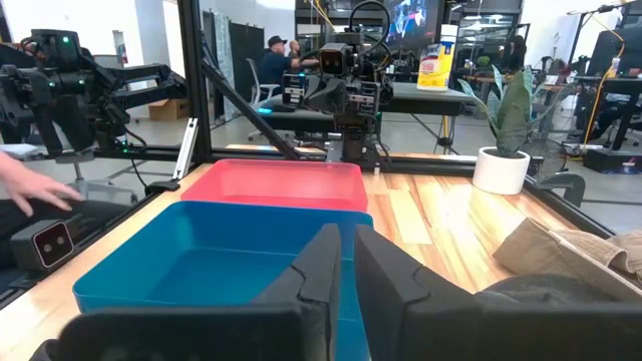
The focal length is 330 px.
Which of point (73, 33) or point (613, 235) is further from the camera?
point (73, 33)

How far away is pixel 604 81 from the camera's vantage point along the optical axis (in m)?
3.625

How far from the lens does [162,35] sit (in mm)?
5007

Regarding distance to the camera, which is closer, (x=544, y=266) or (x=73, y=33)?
(x=544, y=266)

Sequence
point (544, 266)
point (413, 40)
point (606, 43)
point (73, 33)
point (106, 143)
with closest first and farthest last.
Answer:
point (544, 266), point (73, 33), point (106, 143), point (413, 40), point (606, 43)

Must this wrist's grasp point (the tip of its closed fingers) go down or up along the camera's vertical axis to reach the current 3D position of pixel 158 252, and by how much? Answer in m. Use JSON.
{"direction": "down", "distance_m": 0.062}

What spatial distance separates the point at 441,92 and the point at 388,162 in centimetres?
49.0

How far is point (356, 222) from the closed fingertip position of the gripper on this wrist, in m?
0.291

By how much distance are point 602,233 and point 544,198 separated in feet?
0.476

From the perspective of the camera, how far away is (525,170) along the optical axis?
637mm

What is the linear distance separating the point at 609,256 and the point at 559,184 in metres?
0.310

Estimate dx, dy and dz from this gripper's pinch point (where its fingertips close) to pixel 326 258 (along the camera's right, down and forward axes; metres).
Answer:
(-0.009, -0.001, -0.032)

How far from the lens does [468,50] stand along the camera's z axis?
4600 millimetres

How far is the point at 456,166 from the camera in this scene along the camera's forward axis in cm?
75.6

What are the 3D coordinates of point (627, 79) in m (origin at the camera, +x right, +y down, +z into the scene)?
(3.379, -1.124, 3.511)

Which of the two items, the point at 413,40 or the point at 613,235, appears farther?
the point at 413,40

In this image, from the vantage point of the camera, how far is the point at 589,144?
408.3 centimetres

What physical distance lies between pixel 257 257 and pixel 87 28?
5479 millimetres

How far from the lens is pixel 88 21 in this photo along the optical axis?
4377 millimetres

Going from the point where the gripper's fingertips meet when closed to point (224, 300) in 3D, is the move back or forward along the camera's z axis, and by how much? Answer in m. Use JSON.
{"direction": "forward", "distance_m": 0.237}

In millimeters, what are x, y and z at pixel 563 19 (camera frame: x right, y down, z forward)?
(3202, -2130, 4188)

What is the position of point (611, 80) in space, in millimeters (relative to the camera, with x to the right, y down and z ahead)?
(3265, -1135, 3573)

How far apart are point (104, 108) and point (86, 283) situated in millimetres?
624

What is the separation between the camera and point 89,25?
14.429 ft

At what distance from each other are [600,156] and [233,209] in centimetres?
455.5

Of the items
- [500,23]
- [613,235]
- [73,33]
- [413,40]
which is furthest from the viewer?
[500,23]

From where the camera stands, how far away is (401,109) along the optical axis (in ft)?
3.468
